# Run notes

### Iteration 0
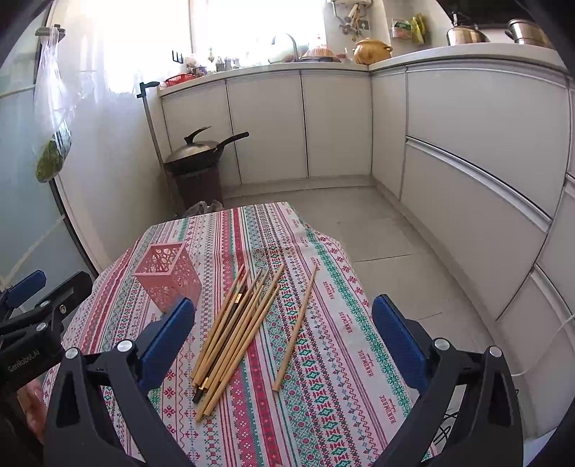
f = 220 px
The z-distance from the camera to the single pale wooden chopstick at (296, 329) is 11.5 inches.
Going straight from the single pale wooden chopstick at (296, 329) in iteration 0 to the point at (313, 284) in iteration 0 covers 3.8 inches.

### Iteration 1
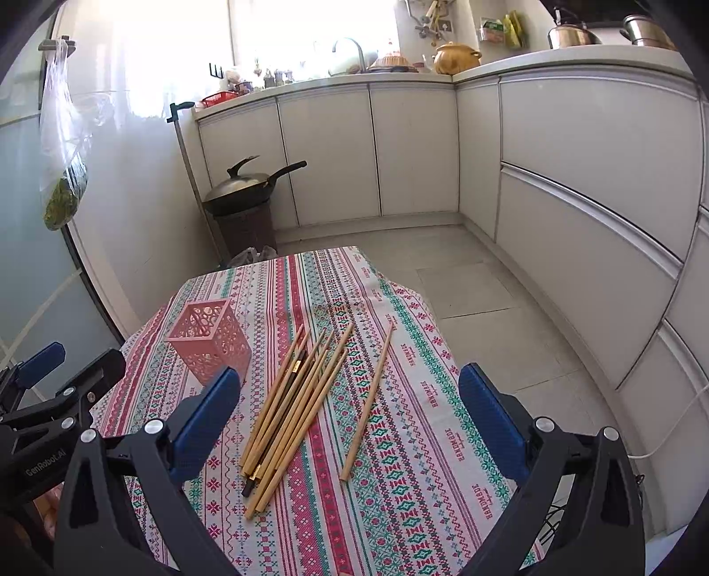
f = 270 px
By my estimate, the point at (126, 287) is 23.2 inches from the camera.
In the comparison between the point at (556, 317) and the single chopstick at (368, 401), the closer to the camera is the single chopstick at (368, 401).
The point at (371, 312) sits 17.2 inches from the camera.

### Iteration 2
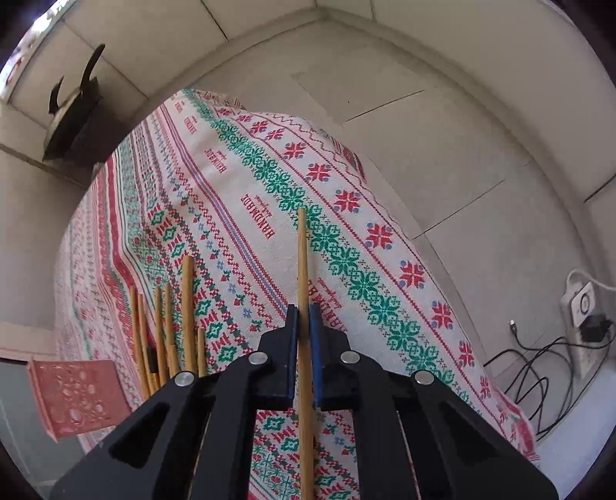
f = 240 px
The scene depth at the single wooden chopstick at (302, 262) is 5.0 inches.
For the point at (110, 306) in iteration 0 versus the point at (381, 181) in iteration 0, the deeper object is the point at (381, 181) in iteration 0.
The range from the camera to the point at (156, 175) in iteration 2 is 7.6 inches.
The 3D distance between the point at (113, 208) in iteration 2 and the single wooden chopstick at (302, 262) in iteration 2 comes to 9.7 inches.
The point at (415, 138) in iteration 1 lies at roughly 41.9 inches from the camera.
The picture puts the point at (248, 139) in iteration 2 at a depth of 7.1 inches.
